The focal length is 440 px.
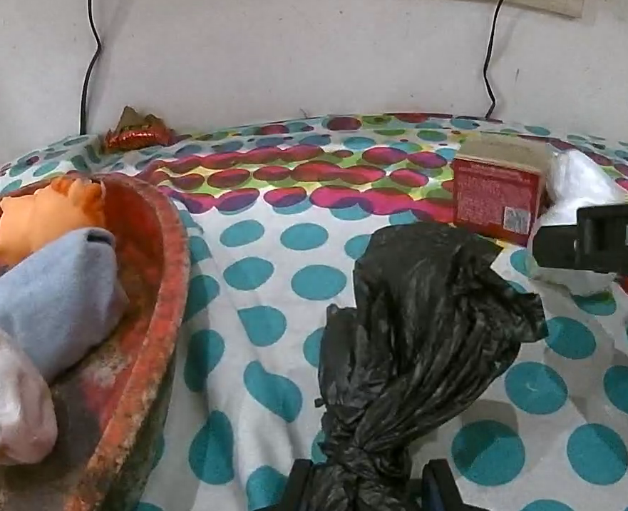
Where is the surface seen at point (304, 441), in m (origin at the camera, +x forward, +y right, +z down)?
(0.132, -0.004, 0.059)

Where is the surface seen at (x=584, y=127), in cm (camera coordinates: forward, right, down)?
(36.0, 25.4, -14.1)

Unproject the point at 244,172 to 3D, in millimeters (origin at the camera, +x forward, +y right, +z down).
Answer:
(302, -49, -59)

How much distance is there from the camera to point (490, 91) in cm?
35.6

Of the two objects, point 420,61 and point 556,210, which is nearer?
point 556,210

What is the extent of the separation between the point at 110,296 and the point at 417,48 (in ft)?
1.02

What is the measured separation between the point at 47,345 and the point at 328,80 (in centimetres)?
30.8

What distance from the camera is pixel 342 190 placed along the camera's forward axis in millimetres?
265

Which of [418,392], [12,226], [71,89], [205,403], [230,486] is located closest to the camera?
[418,392]

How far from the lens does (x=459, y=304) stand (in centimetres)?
10.1

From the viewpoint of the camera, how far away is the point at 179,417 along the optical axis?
0.14m

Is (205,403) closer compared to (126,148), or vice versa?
(205,403)

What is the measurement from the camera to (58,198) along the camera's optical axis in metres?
0.20

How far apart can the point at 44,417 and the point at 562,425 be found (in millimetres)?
181

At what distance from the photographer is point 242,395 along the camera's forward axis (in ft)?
0.43

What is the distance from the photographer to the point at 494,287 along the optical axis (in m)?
0.11

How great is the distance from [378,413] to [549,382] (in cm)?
9.0

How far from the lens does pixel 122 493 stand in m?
0.10

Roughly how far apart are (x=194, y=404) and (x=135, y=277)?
0.09 meters

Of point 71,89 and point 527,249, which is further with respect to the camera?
point 71,89

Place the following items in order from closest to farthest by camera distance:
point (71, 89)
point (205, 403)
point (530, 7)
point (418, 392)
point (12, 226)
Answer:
point (418, 392), point (205, 403), point (12, 226), point (530, 7), point (71, 89)

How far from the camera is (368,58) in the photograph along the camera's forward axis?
354 millimetres

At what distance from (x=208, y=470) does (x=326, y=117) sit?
319 millimetres
